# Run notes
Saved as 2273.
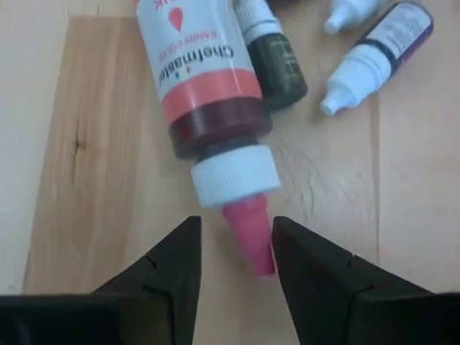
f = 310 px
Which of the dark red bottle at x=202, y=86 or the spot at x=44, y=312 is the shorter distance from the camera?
The spot at x=44, y=312.

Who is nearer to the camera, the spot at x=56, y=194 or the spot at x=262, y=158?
That would be the spot at x=262, y=158.

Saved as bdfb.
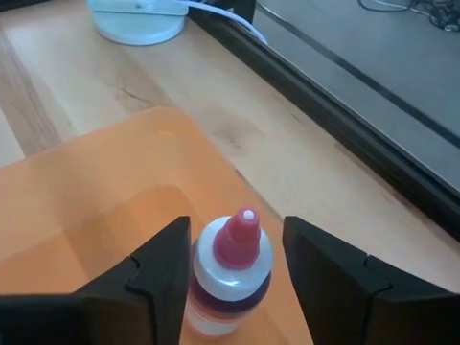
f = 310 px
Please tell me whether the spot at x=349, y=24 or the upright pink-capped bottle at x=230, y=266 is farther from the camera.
The spot at x=349, y=24, it's more distant.

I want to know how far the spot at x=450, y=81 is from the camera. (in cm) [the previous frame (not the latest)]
It's 13.2 cm away.

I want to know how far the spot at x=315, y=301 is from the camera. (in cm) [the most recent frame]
It's 8.3 cm away.

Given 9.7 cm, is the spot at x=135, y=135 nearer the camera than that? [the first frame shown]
No

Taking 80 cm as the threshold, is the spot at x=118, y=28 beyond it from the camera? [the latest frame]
No

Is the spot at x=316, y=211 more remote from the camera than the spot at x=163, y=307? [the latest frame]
Yes

